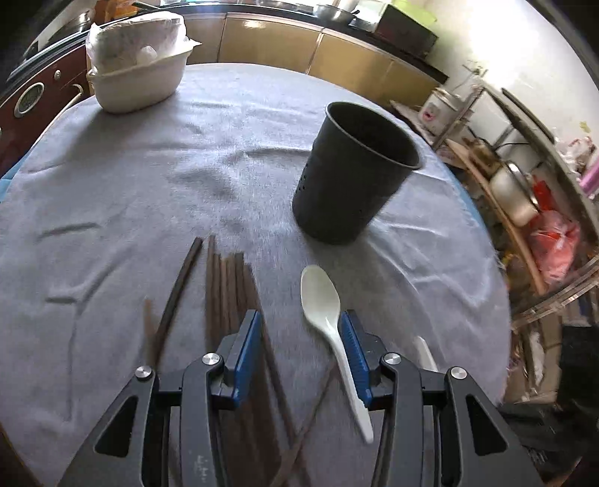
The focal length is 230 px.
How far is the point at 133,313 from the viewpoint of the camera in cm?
12.8

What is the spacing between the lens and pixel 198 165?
0.673 ft

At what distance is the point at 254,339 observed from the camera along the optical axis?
10.1 cm

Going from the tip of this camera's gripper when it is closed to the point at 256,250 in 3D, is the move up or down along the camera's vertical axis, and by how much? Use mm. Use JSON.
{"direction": "up", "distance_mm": 40}

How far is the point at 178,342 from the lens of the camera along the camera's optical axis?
131 mm

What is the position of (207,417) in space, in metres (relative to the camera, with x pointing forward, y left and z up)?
(0.049, 0.026, -0.045)

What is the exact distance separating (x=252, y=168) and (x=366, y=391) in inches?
8.67

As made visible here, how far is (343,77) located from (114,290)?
1.24 metres

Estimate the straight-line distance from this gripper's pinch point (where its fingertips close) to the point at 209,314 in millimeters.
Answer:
63

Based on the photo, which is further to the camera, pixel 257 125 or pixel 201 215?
pixel 257 125

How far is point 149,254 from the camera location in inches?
5.94

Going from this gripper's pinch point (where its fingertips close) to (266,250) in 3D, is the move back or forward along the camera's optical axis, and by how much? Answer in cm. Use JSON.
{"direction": "forward", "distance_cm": 5.3}

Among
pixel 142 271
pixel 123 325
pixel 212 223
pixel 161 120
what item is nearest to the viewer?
pixel 123 325

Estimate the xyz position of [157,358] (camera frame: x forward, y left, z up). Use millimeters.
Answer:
(121, 94, -67)

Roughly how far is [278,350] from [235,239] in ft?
0.30

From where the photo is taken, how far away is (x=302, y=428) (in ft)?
0.41

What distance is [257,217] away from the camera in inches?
7.70

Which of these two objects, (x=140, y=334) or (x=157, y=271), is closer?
(x=140, y=334)

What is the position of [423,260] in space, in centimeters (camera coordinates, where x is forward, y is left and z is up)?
(23.4, -14.1, -0.4)

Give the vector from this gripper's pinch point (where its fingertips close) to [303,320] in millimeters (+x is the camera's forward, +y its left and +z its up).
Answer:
(34, -3, -12)

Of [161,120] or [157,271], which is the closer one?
[157,271]

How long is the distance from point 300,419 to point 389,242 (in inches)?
7.35

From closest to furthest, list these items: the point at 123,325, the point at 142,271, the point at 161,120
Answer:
the point at 123,325 < the point at 142,271 < the point at 161,120

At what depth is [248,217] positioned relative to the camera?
0.19 meters

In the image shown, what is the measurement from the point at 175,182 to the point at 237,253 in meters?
0.10

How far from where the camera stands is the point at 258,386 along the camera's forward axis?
0.13 m

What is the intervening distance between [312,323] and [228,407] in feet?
0.35
